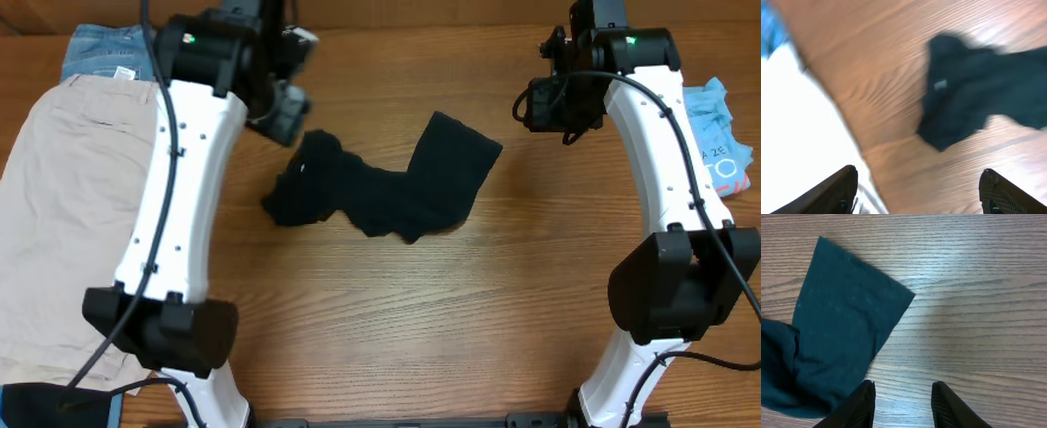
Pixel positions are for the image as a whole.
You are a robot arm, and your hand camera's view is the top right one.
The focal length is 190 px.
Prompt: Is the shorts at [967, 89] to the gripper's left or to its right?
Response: right

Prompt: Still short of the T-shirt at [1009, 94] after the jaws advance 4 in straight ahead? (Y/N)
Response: Y

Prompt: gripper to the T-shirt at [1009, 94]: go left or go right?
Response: right

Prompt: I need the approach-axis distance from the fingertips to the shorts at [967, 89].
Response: roughly 0.231 m

